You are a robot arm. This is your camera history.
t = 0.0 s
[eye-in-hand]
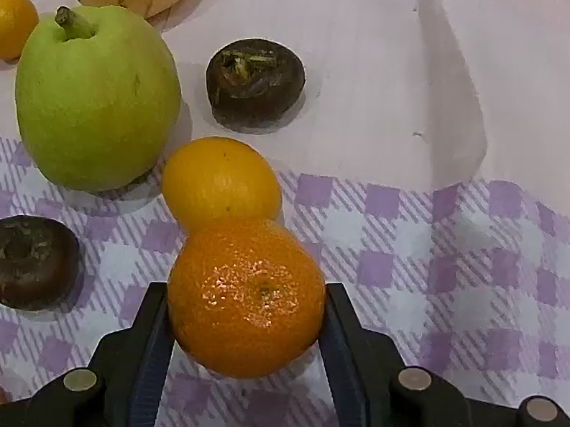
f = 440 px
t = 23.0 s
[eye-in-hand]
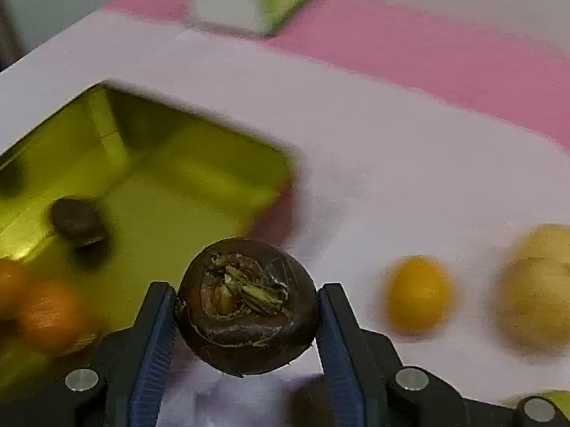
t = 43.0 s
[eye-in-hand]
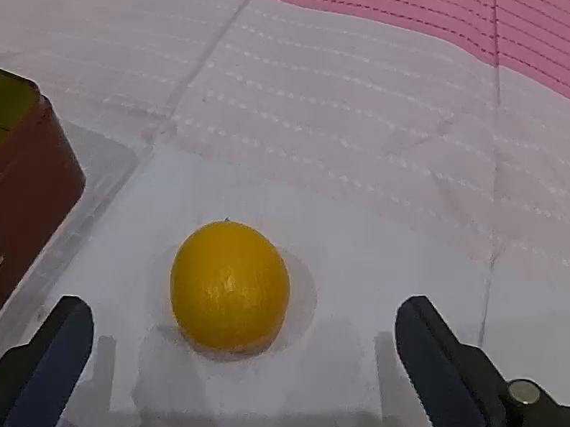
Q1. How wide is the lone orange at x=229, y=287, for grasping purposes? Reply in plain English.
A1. The lone orange at x=229, y=287: about 3.5 cm.

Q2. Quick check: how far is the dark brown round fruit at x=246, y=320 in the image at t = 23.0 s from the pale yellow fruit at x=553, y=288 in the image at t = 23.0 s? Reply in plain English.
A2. I'd say 15.4 cm.

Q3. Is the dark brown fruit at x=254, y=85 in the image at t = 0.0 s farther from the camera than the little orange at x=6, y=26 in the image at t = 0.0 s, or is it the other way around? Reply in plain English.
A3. It's the little orange.

